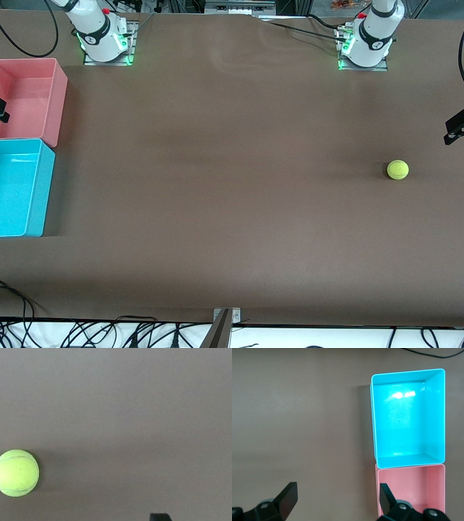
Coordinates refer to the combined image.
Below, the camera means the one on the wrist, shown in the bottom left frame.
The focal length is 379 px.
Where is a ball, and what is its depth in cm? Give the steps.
Position in the image: (17, 472)
Edges: (16, 449), (16, 497)
Size in the image = 497 - 449 = 48 px
Real size ≈ 6.5 cm
Distance from the camera = focal length * real size / size in the image = 379 * 6.5 / 48 = 51.3 cm
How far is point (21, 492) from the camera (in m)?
0.523
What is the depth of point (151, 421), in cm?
55.7
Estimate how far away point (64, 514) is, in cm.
56.4
